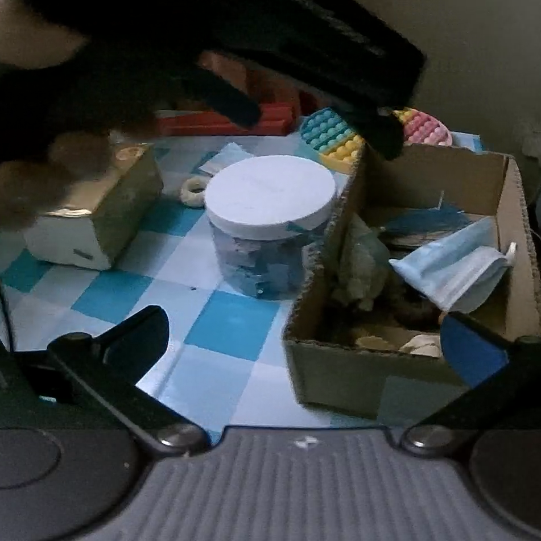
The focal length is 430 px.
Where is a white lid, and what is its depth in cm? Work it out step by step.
Pixel: (262, 195)
Edges: (205, 198), (334, 198)
Apparent size = 334 - 205 = 129 px
Physical size ≈ 9.1 cm
Distance = focal length · physical size / apparent size = 430 · 9.1 / 129 = 30.3 cm
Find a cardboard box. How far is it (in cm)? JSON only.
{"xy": [94, 223], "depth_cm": 30.9}
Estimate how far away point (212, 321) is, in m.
0.29
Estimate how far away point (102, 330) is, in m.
0.28
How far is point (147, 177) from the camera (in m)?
0.39
